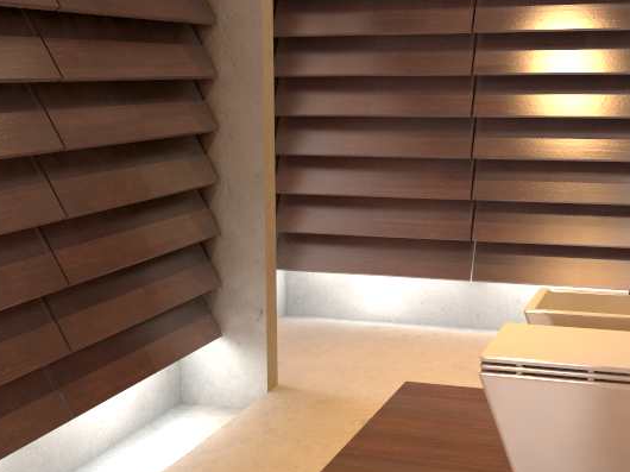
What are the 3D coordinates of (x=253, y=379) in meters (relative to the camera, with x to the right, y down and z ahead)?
(-0.22, 0.52, 3.88)

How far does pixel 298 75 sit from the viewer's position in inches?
197

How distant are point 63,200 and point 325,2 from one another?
2.42 meters

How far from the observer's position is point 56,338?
9.60ft

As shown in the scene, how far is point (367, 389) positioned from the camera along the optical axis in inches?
153

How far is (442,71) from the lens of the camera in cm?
476

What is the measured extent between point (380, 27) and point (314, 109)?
51 cm

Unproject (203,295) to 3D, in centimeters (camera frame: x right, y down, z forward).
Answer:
(-41, 22, 390)

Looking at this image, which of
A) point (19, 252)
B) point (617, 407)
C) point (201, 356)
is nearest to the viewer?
point (617, 407)

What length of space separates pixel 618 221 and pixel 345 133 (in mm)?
1324

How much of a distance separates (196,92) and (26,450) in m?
1.38

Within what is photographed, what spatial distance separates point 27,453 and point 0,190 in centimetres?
84

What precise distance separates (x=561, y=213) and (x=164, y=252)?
81.7 inches

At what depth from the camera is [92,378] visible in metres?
3.13

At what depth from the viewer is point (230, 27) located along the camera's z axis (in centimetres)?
371

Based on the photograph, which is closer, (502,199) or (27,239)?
(27,239)

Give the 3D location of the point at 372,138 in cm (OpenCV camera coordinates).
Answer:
(27, -46, 497)

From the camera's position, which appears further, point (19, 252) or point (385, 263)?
point (385, 263)

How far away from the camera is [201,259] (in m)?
3.82

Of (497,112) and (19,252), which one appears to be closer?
(19,252)

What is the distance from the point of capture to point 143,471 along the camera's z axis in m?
3.32

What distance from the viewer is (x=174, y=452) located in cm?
348

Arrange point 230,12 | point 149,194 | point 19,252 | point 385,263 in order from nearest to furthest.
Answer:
point 19,252, point 149,194, point 230,12, point 385,263
